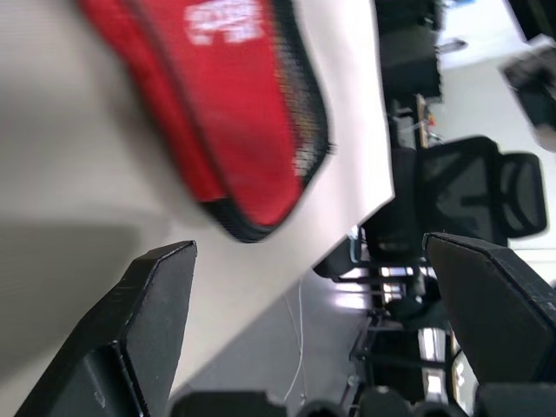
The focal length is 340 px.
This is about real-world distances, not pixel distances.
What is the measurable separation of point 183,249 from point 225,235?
54 mm

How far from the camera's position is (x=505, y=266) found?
0.073m

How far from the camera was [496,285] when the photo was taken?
2.84 inches

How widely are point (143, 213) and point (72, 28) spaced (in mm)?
56

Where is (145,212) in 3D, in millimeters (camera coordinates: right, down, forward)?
(-43, 0, 111)

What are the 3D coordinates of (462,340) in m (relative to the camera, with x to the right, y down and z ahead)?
(0.047, 0.033, 0.087)

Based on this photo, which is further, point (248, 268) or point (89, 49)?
point (248, 268)

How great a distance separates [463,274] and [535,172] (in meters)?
1.275

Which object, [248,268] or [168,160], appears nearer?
[168,160]

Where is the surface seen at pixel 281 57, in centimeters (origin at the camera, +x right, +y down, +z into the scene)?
(0.2, -7.8, 17.1)

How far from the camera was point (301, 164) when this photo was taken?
7.30 inches

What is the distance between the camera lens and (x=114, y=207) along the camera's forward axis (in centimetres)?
10.2

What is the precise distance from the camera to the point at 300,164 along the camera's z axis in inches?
7.20

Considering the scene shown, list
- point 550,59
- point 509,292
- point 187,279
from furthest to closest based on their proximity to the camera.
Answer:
point 550,59
point 187,279
point 509,292

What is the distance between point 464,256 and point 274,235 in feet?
0.372

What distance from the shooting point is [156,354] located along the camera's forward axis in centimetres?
7.1

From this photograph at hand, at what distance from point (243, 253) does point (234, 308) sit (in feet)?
0.082

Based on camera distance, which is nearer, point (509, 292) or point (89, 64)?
point (509, 292)

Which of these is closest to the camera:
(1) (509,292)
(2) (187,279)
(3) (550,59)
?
(1) (509,292)

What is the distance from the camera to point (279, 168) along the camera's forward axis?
162mm

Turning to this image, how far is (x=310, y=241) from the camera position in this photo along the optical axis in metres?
0.234

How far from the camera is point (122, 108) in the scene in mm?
105

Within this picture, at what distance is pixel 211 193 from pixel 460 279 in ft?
0.269
